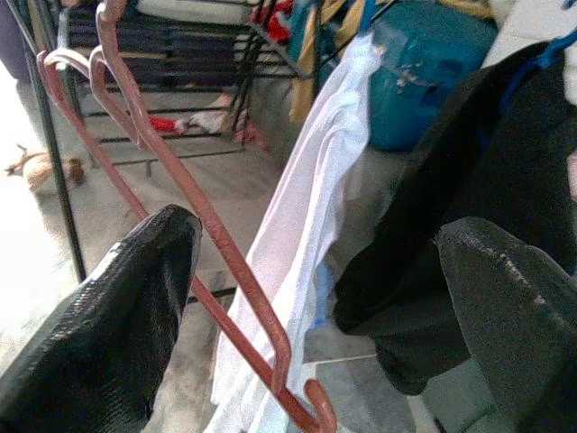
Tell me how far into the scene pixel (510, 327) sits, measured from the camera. 72 millimeters
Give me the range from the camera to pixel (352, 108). 245 millimeters
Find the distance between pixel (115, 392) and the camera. 62 millimeters
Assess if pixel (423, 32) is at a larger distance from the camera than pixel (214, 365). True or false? false
